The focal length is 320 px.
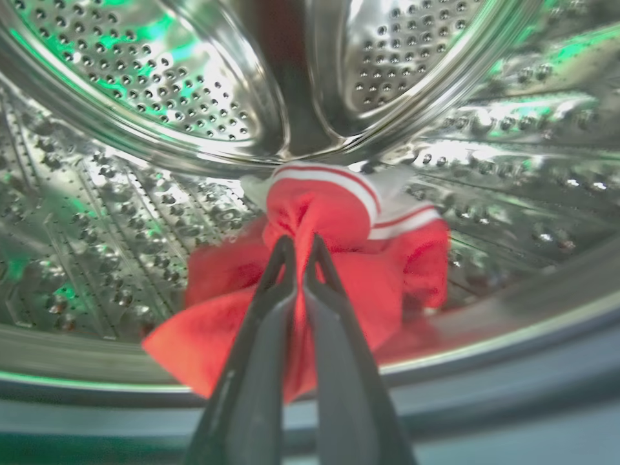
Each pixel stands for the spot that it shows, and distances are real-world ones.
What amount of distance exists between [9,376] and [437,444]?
191 millimetres

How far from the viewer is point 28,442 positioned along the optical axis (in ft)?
0.402

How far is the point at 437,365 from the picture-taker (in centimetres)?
16.8

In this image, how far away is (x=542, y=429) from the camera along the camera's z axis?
129 mm

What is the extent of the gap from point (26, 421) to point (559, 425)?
217 millimetres

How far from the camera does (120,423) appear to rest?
0.148 metres

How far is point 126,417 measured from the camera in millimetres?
151

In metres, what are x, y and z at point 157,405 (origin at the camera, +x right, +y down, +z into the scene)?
(-0.077, 0.088, 0.160)

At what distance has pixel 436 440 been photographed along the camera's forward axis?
14.9 centimetres

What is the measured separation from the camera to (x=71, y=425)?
0.136 metres

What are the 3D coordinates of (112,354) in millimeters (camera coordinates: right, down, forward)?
(-103, 64, 164)

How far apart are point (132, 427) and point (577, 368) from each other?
0.202 metres

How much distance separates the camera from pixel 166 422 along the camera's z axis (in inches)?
6.18

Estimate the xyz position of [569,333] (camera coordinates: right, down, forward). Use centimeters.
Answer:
(11.5, 4.5, 13.9)

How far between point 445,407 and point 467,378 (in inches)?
0.69

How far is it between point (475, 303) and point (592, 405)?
7.4cm

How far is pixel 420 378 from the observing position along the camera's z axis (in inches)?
6.68

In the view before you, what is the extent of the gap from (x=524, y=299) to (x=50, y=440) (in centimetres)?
23.2
